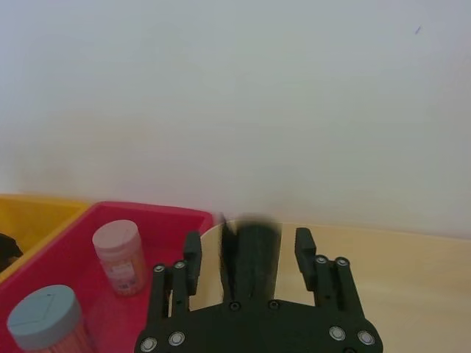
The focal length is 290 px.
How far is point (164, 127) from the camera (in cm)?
35.4
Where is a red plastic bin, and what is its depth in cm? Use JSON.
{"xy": [115, 319], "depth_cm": 32.2}
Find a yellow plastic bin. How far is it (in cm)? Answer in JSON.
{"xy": [33, 220], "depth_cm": 43.9}
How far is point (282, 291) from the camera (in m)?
0.349
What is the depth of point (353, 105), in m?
0.288
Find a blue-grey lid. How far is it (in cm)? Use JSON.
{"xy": [48, 314], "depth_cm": 23.7}
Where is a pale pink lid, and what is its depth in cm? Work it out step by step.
Location: (116, 239)
Edge pixels: (95, 247), (138, 233)
Apparent size = sqrt((138 - 95)**2 + (247 - 233)**2) = 45 px
Actual size ~ 4.7 cm
Depth = focal length * actual size / apparent size = 290 * 4.7 / 45 = 30.3 cm
